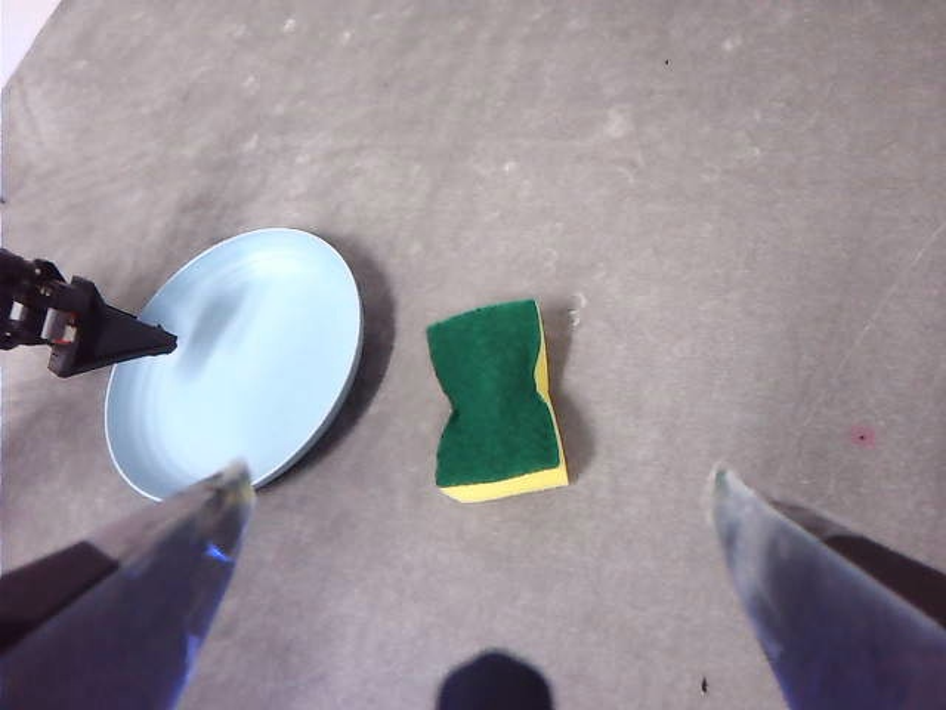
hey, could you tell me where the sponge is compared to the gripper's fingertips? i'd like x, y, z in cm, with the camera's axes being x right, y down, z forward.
(0.7, 1.6, 21.3)
